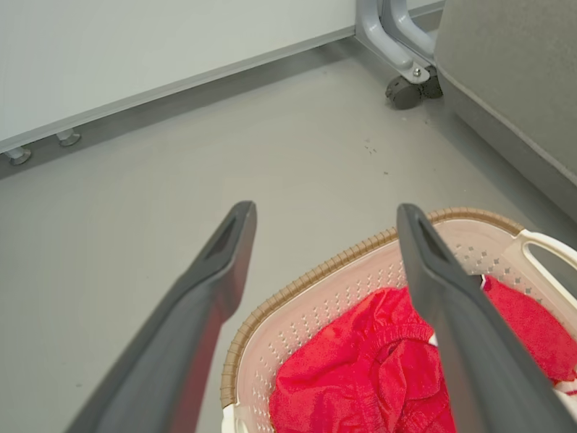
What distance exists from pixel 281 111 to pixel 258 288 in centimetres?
34.6

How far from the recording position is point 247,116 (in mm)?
661

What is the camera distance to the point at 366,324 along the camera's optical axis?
367 millimetres

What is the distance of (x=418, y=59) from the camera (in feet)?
2.02

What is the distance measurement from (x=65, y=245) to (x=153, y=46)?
33.2cm

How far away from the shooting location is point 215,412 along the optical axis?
39.5cm

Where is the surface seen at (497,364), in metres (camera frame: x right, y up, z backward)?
(0.036, -0.026, -0.059)

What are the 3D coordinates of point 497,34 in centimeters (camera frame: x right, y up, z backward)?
(25.1, 21.9, -39.1)

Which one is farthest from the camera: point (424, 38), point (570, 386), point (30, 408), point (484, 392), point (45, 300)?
point (424, 38)

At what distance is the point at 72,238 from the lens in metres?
0.55

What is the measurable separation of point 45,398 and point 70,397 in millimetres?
31

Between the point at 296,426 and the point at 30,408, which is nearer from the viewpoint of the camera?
the point at 296,426

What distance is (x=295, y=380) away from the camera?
1.113 feet

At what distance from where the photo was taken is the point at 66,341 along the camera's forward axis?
46.0cm

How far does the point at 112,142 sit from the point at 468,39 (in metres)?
0.61

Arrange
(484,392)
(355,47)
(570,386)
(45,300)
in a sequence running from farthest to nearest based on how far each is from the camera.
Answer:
(355,47), (45,300), (570,386), (484,392)

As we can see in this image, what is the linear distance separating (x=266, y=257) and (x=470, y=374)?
435 mm

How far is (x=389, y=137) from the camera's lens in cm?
59.1

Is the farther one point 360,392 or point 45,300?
point 45,300

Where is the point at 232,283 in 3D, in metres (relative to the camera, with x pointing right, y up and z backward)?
(-0.013, -0.016, -0.087)

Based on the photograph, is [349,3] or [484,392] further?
[349,3]

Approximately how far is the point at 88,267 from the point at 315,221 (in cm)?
32.4

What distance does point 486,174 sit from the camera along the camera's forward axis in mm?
526
